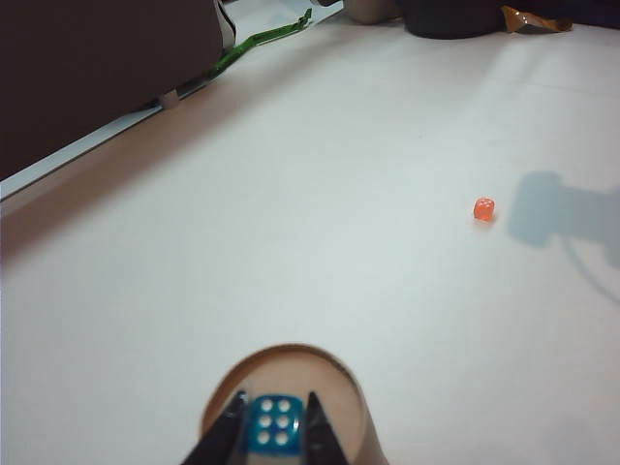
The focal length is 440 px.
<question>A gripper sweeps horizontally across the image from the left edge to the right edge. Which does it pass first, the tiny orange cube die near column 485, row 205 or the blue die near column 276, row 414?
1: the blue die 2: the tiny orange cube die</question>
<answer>1</answer>
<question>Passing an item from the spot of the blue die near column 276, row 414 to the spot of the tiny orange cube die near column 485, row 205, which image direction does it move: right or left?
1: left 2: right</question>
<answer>2</answer>
